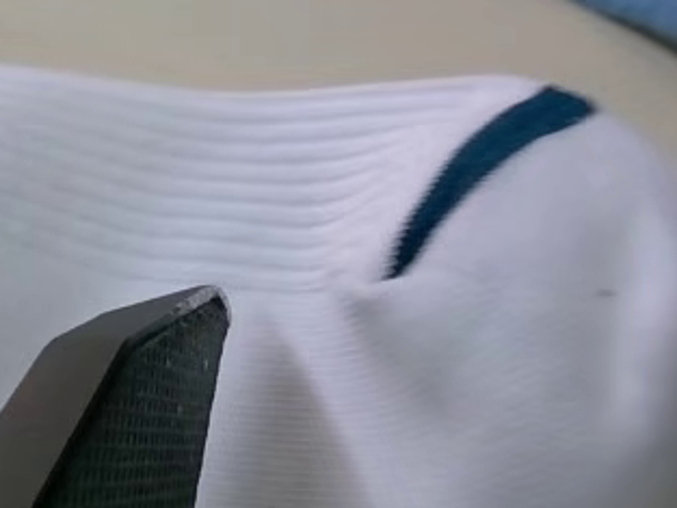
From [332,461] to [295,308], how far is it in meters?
0.022

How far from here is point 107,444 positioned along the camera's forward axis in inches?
2.78

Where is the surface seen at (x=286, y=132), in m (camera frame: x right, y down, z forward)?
(-0.008, -0.019, 0.136)

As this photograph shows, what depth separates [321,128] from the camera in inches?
5.27

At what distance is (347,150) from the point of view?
0.426ft

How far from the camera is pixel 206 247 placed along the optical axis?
129mm

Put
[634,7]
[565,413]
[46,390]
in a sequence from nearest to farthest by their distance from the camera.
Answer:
[46,390] < [565,413] < [634,7]

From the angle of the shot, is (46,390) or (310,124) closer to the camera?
(46,390)

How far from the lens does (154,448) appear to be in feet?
0.268

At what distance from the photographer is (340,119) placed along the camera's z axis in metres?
0.133

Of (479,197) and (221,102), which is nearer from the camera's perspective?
(479,197)

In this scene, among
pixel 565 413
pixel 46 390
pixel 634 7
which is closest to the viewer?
pixel 46 390

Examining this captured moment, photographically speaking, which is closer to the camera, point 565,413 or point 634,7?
point 565,413

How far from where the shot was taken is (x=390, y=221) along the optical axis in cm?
11.0

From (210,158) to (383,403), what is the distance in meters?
0.053

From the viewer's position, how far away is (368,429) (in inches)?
4.17

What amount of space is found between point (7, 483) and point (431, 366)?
0.051 m

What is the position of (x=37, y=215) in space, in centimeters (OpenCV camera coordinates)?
(-4.6, -0.6, 13.8)

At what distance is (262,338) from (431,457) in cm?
3.0

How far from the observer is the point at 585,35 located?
0.134 m

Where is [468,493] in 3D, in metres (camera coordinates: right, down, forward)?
(0.015, 0.028, 0.098)

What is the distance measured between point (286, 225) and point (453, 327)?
0.036 metres

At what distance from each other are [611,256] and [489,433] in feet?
0.085
